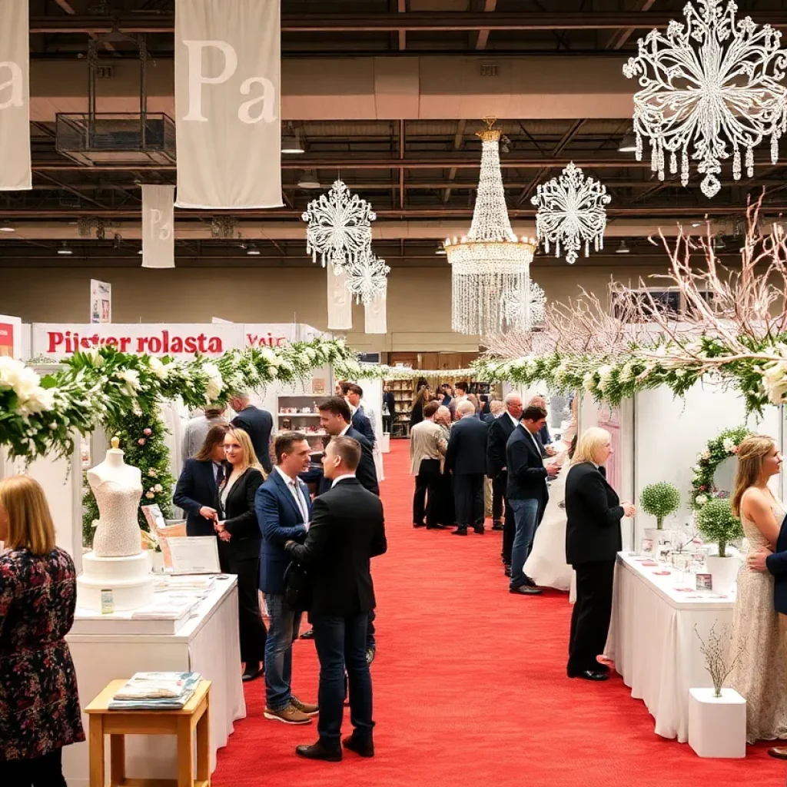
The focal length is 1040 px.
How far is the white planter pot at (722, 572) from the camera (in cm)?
525.0
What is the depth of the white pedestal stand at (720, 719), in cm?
478.5
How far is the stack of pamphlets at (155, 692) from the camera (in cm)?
397.9
